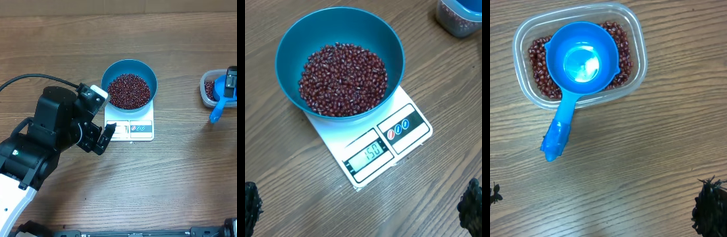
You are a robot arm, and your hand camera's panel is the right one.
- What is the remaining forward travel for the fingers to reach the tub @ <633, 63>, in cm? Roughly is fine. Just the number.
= 20
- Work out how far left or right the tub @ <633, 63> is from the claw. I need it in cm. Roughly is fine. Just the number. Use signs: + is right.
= +5
